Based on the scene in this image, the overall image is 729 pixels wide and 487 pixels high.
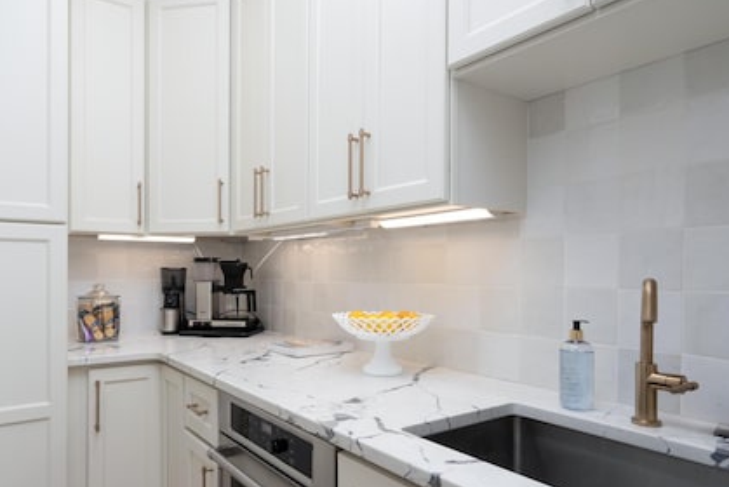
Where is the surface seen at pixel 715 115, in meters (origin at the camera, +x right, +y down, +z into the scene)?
(0.72, -0.26, 1.10)

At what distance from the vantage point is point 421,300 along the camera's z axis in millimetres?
1719

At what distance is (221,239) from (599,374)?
6.55 ft

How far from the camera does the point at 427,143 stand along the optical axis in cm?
128

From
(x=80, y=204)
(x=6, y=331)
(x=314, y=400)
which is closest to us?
(x=314, y=400)

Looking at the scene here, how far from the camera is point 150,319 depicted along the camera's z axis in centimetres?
242

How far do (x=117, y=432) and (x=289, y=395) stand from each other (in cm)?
98

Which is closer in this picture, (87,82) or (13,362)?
(13,362)

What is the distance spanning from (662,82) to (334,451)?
1.08m

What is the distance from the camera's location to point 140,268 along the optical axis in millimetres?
2415

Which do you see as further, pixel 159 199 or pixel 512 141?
pixel 159 199

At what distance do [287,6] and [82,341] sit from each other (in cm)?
162

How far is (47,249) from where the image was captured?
5.50ft

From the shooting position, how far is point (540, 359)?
53.7 inches

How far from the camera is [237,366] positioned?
1.61 metres

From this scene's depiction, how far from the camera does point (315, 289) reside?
224cm

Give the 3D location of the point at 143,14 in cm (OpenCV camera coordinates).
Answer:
(-97, -99, 220)

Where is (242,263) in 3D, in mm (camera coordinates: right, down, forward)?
(-618, 106, 2467)

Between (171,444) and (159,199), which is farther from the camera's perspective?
(159,199)

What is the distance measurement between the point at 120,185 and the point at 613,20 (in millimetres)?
1873

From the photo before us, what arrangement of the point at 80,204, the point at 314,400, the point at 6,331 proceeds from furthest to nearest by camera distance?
the point at 80,204
the point at 6,331
the point at 314,400

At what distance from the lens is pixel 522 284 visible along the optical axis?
55.8 inches

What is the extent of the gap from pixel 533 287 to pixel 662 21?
0.67 m
